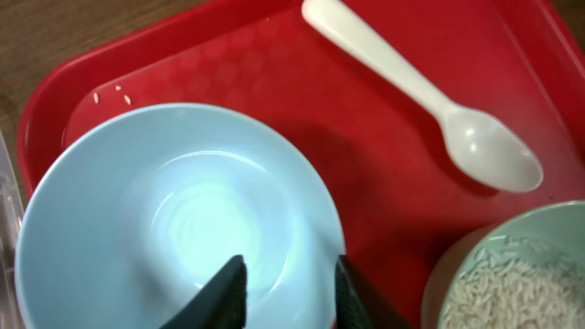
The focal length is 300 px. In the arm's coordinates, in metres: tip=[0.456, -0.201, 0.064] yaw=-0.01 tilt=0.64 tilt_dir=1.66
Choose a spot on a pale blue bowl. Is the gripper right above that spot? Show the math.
Pale blue bowl: pixel (181, 188)
Where the gripper would land: (295, 257)
Error right in the image ≈ -0.055 m
Error up in the image ≈ 0.030 m
Image right, in the arm's axes = (cos(yaw), sin(yaw)) = (cos(-0.01), sin(-0.01)) = (1.000, -0.010)
Image up, in the arm's axes = (-sin(yaw), cos(yaw)) = (0.010, 1.000)
Move = error right × image right + error up × image up = -0.055 × (1.000, -0.010) + 0.030 × (0.010, 1.000) = (-0.055, 0.031) m
New position = tip + move = (0.456, -0.201) + (-0.055, 0.031) = (0.401, -0.170) m
Length of the move = √((-0.055)² + 0.031²) = 0.063 m
Lined up (within 0.02 m)? 0.063 ≥ 0.02, so no
